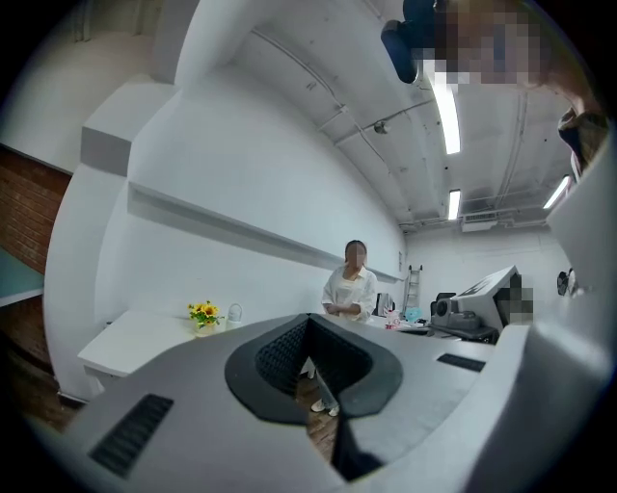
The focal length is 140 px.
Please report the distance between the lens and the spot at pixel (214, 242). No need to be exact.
89 cm
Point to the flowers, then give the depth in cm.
(202, 314), 63 cm
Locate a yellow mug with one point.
No yellow mug in view, so I can't say.
